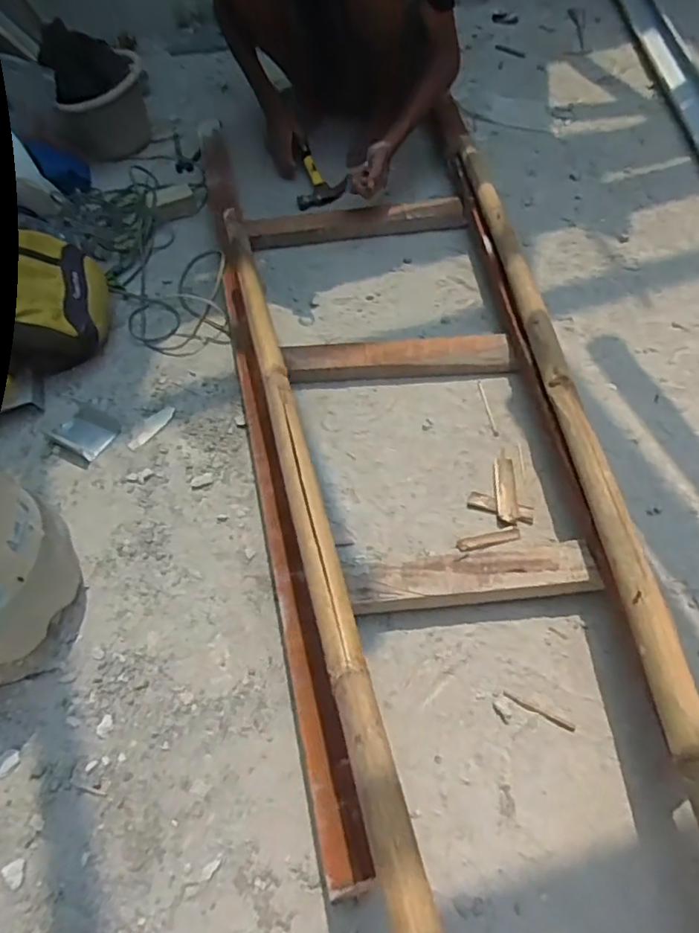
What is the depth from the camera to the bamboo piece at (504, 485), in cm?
88.6
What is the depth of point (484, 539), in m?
0.84
